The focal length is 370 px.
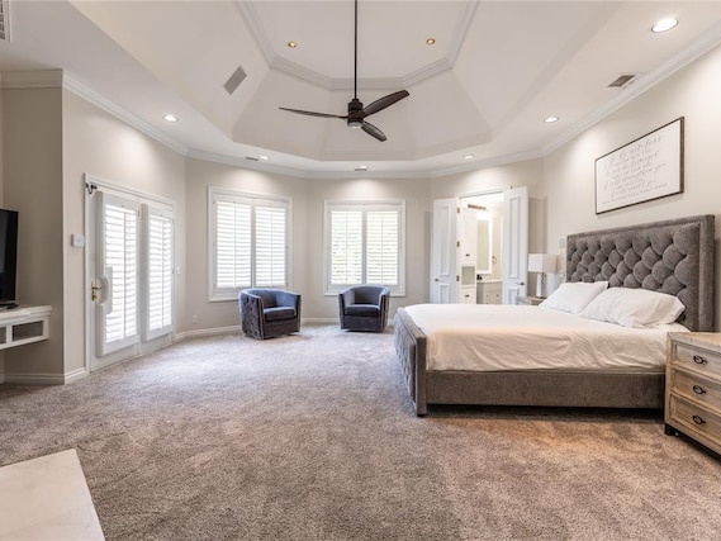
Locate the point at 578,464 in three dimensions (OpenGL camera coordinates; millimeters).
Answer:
(1286, -1146, -2203)

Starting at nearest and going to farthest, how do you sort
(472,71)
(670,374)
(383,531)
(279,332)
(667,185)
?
(383,531) < (670,374) < (667,185) < (472,71) < (279,332)

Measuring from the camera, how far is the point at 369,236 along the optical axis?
7176mm

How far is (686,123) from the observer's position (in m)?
3.16

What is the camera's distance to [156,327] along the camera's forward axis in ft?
16.1

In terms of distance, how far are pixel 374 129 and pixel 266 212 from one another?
3.03 m

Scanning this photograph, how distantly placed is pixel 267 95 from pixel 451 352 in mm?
4270

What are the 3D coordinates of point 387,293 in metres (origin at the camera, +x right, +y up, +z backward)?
(0.45, -0.39, -6.31)

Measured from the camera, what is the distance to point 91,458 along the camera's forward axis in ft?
7.19

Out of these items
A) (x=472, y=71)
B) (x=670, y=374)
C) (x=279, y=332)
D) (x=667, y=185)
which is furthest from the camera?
(x=279, y=332)

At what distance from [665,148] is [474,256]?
3567 mm

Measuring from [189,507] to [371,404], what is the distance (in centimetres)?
161

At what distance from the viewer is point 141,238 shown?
4630 mm

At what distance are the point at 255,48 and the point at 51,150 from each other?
2.39 meters

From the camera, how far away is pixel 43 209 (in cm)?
352

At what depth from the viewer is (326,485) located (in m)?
1.94

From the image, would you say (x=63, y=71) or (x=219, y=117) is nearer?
(x=63, y=71)

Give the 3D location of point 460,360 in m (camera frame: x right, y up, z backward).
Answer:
(0.78, -0.70, -2.89)

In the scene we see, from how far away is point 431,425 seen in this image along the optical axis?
2.72 m

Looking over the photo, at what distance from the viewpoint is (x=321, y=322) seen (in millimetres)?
7144

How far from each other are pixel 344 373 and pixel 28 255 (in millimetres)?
3318

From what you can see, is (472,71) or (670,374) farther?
(472,71)

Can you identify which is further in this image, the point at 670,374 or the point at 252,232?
the point at 252,232
